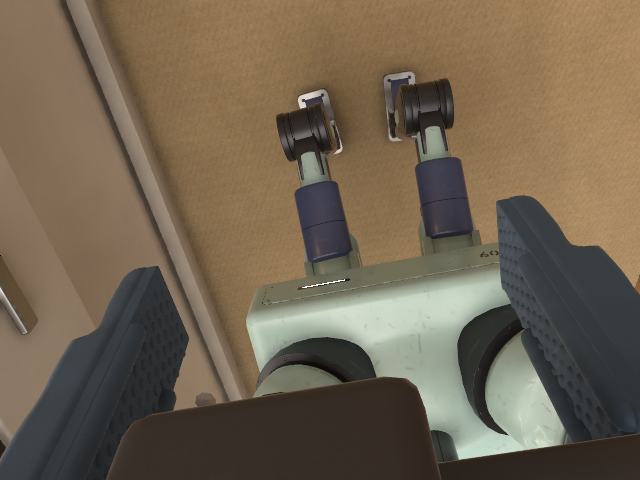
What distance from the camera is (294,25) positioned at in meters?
1.196

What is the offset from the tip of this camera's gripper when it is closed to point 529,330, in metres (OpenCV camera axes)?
(0.048, 0.012, -0.025)

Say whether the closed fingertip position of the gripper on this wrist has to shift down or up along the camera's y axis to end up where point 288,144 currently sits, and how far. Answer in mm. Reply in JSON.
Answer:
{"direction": "up", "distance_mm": 165}

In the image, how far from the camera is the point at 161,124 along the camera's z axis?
4.279ft

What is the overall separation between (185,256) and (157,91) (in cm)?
41.6

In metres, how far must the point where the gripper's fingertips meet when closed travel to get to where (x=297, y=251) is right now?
1.321

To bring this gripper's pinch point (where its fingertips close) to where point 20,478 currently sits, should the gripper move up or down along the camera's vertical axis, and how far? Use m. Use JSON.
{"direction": "down", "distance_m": 0.032}

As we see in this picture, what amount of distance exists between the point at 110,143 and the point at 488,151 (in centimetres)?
89.1

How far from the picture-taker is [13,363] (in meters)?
0.678

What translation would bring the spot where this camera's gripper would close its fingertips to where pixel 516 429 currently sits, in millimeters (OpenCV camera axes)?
(196, 183, 397)

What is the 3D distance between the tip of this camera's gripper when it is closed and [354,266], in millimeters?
664

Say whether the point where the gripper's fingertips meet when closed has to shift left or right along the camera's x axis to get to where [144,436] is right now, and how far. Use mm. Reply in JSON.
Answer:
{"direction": "left", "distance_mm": 21}

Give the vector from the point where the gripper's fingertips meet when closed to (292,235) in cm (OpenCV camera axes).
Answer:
(-7.7, -2.2, 129.5)

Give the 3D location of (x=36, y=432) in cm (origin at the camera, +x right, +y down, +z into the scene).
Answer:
(-5.4, 3.7, 10.5)

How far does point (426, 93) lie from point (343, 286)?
0.378m

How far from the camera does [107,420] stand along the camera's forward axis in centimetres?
10.9

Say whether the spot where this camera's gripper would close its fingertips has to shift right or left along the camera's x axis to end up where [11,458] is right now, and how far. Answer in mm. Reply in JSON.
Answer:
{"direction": "left", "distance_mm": 60}

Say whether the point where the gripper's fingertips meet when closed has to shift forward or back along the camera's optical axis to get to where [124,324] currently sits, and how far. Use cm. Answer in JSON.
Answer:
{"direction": "back", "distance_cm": 2.6}

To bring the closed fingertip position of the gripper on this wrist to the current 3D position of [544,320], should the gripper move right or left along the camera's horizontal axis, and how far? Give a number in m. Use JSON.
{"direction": "right", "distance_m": 0.046}

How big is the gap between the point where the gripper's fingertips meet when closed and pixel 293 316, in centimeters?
48.5
